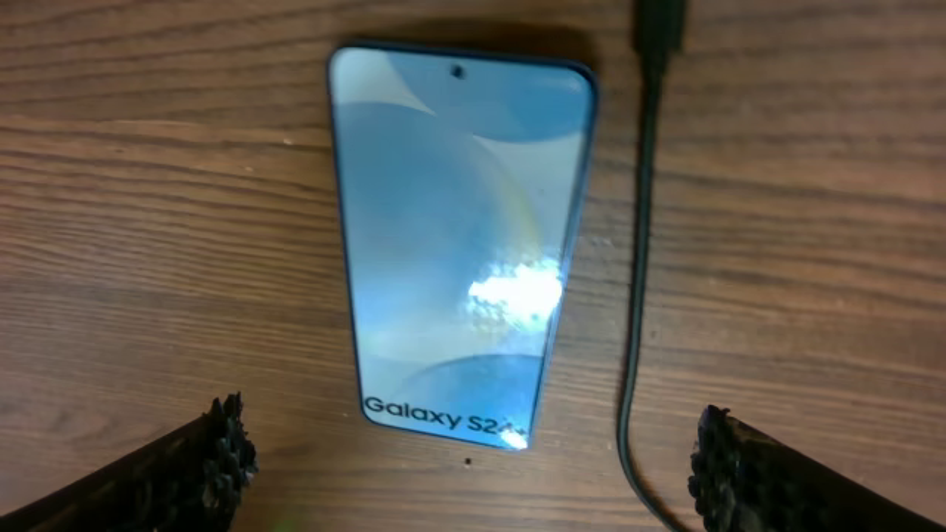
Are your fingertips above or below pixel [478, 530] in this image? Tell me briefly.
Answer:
In the image, the fingertips are above pixel [478, 530].
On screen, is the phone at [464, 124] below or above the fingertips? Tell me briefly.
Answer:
The phone at [464, 124] appears above the fingertips in the shot.
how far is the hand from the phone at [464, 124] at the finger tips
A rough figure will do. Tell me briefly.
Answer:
Estimated at 0.08 m.
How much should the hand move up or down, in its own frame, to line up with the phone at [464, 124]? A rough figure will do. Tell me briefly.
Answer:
The gripper should go 0.05 m up.
